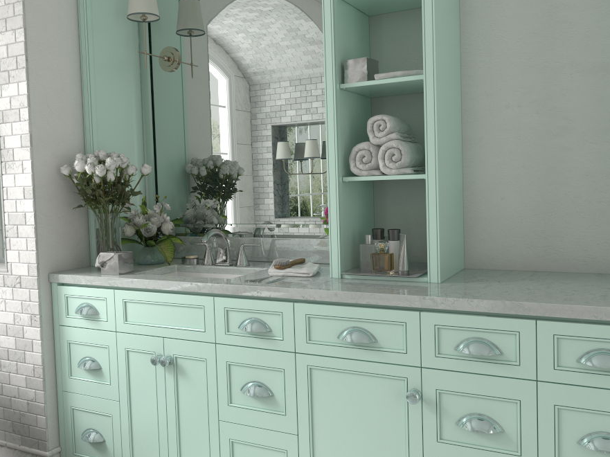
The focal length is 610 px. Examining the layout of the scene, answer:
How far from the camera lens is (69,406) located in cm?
322

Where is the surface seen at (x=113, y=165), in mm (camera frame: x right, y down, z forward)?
(-984, -323, 3130)

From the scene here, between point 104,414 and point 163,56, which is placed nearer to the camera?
point 104,414

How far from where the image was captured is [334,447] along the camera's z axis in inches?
99.5

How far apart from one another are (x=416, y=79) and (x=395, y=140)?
27 centimetres

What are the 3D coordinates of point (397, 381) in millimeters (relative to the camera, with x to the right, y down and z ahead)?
(353, 586, 2379)

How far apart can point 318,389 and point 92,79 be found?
6.94ft

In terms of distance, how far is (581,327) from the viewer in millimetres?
2060

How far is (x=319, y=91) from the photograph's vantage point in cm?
321

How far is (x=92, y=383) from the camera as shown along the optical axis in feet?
10.3

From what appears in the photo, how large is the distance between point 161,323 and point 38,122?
1245 mm

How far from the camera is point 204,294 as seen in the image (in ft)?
9.22

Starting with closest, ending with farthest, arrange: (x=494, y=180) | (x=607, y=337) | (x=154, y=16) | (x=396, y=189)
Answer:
(x=607, y=337) < (x=494, y=180) < (x=396, y=189) < (x=154, y=16)

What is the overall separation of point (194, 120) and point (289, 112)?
64cm

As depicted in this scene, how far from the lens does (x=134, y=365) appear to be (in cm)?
299

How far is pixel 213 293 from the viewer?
2.73m

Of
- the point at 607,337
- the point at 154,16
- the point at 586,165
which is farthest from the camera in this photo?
the point at 154,16

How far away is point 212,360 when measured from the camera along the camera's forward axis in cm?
277

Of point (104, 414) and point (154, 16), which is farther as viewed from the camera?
point (154, 16)

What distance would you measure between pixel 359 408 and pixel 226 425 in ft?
2.17

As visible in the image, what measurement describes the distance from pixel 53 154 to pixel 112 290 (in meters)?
0.83

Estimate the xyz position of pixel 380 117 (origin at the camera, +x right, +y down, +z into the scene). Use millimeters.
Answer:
(328, -484, 2669)

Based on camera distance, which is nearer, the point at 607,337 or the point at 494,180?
the point at 607,337
